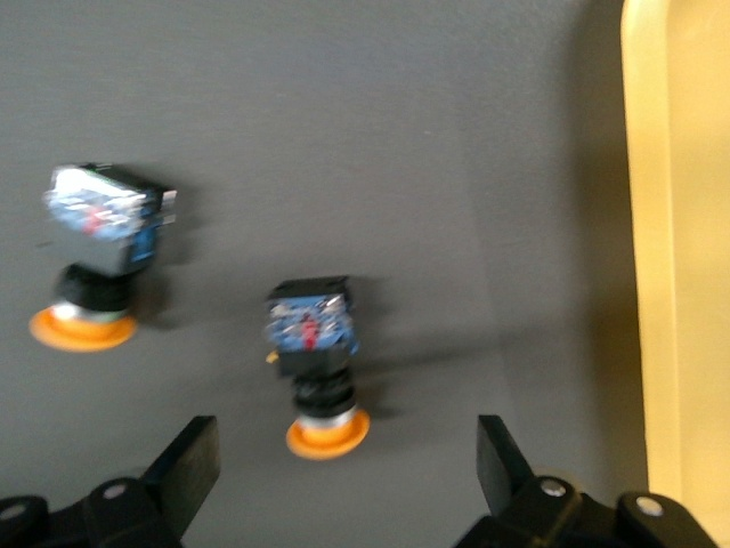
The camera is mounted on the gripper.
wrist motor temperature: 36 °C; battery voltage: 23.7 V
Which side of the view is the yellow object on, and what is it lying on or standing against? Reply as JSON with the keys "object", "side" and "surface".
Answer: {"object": "yellow object", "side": "right", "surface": "grey surface"}
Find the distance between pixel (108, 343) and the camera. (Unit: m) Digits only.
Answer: 0.202
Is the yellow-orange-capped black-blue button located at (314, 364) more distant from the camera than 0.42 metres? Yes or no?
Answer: No
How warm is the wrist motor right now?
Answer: The wrist motor is at 36 °C.
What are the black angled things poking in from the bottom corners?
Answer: Gripper fingers
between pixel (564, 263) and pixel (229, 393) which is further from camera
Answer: pixel (229, 393)
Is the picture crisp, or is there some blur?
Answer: Somewhat blurry
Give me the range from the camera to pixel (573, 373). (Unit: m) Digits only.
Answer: 0.221
